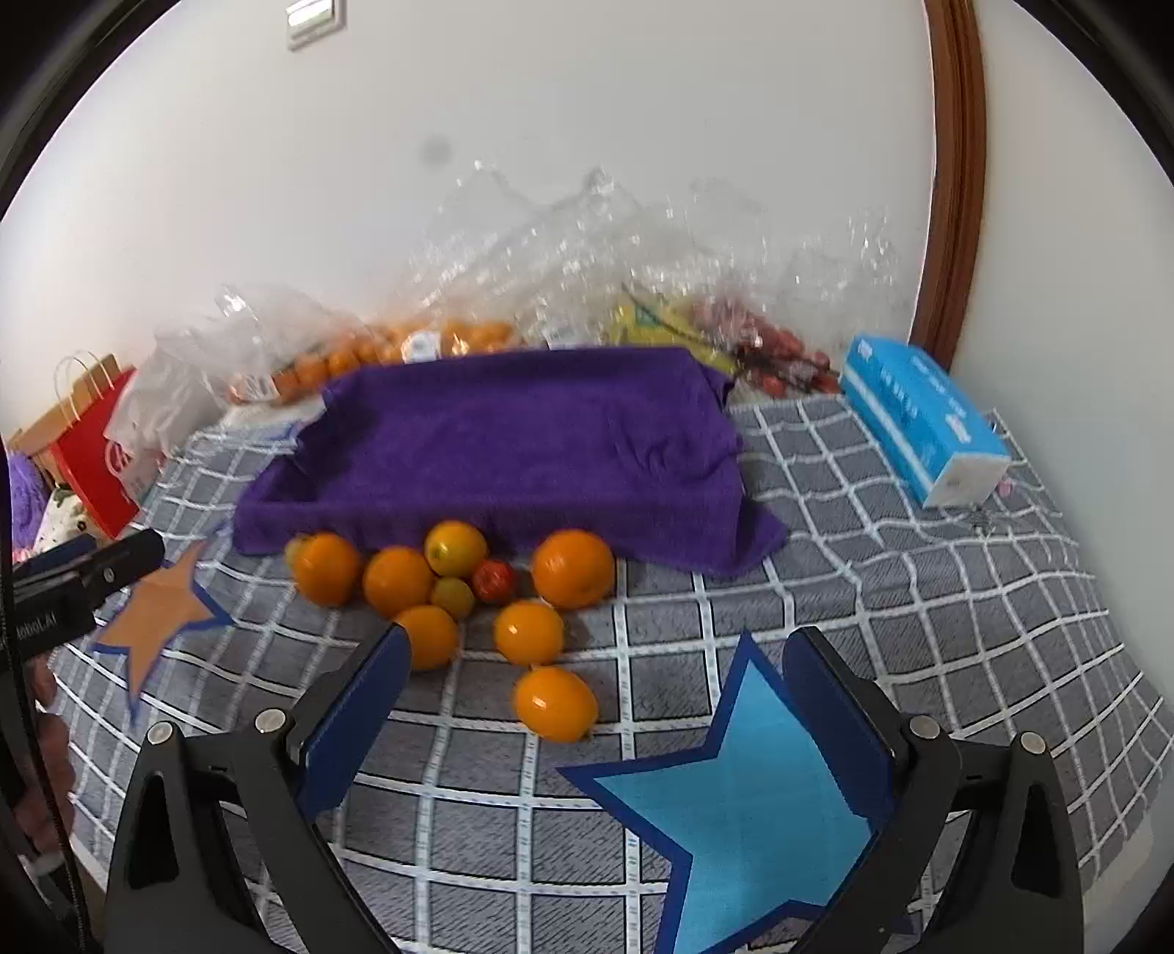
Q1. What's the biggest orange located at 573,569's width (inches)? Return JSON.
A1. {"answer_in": 1.6}

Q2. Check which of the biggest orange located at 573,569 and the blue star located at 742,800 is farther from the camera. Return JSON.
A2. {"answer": "biggest orange"}

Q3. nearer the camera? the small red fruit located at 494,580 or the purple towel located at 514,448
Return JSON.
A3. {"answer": "small red fruit"}

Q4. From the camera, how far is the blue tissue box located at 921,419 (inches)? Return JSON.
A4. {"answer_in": 10.2}

